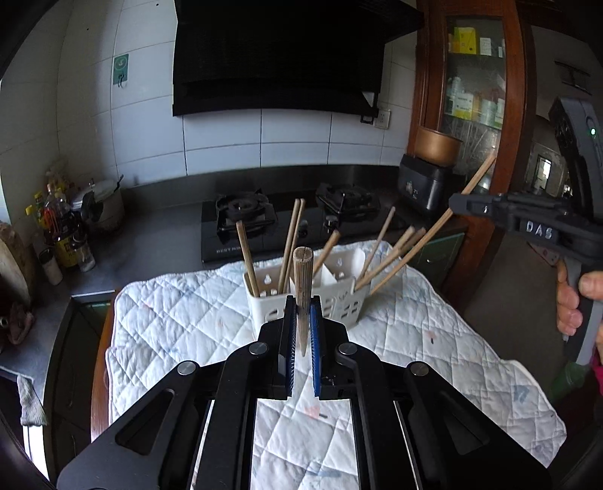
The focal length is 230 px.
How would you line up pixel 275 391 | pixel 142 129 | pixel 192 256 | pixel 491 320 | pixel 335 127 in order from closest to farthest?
pixel 275 391, pixel 192 256, pixel 142 129, pixel 335 127, pixel 491 320

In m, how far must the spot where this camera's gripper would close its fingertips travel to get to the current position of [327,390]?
0.065

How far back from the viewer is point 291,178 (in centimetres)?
106.0

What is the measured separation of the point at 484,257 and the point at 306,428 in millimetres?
1146

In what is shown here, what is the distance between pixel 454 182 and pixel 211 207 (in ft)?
3.376

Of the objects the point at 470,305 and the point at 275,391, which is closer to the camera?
the point at 275,391

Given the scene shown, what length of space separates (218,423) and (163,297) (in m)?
0.494

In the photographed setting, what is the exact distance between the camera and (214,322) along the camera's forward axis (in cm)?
40.8

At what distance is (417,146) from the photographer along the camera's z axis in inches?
35.52

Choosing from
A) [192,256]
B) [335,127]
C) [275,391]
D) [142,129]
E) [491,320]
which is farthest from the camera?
[491,320]

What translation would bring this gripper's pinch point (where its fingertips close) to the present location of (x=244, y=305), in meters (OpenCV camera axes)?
(-0.121, 0.090, 0.321)

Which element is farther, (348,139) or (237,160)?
(348,139)

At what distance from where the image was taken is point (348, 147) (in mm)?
1105

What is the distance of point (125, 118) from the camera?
63.8 centimetres

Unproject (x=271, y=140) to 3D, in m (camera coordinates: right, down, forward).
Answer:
(-0.144, -0.461, 0.954)

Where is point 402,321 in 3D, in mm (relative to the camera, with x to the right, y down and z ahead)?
(204, 161, 435)

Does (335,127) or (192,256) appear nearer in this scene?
(192,256)

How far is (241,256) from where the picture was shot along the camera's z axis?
62.6 cm

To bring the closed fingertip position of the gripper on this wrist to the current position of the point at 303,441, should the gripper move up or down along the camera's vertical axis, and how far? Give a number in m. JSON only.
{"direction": "down", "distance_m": 0.239}

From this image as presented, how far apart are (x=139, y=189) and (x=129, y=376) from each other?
32.02 inches

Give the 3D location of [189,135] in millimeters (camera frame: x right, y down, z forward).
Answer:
(-479, -452, 804)

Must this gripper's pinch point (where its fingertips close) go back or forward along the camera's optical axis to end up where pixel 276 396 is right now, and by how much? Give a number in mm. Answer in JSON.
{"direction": "back", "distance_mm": 62}

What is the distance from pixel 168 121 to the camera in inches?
28.89

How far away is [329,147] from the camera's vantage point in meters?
1.072

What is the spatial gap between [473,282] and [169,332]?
1.352m

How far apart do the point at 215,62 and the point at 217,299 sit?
80.8 cm

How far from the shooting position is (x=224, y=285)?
1.627ft
